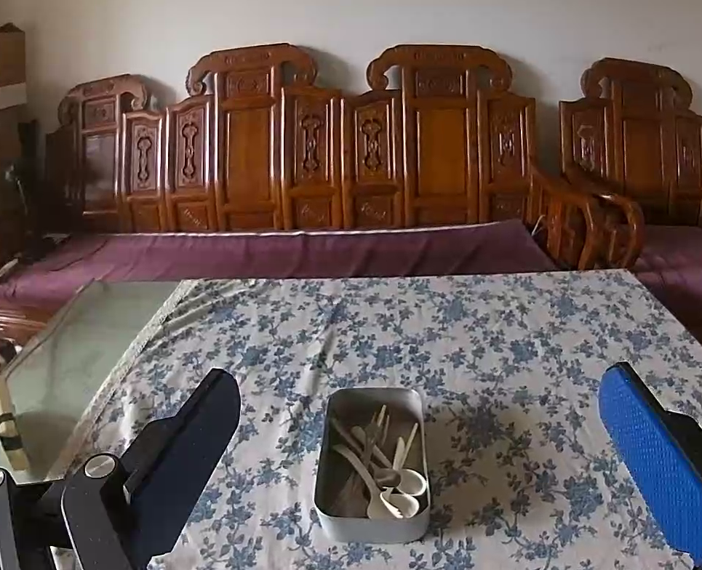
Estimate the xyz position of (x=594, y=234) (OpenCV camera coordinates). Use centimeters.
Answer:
(59.2, -11.7, 97.4)

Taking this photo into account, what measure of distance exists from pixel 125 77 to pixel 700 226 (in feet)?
8.05

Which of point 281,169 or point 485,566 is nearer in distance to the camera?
point 485,566

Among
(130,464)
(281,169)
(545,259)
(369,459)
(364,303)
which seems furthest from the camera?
(281,169)

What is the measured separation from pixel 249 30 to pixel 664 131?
5.457ft

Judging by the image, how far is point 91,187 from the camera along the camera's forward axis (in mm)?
1682

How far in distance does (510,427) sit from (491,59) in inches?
51.59

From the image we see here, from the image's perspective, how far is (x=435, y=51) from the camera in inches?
54.92

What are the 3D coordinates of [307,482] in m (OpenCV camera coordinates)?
(-0.060, 0.244, 0.517)

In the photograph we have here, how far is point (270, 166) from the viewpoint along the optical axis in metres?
1.57

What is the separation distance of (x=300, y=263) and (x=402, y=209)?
453 mm

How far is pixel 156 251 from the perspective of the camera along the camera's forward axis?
4.877ft

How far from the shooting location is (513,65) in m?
1.41

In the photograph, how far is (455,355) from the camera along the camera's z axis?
0.72 m

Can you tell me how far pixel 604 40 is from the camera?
1.31m

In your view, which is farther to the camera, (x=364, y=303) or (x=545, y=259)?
(x=545, y=259)

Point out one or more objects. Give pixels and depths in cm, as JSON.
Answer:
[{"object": "grey metal tin", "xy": [342, 507], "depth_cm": 47.5}, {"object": "armchair", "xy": [669, 201], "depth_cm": 141.9}, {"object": "blue-flowered tablecloth", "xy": [495, 354], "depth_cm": 71.3}, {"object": "carved wooden sofa", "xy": [349, 179], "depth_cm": 155.5}]

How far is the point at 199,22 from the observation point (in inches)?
57.18
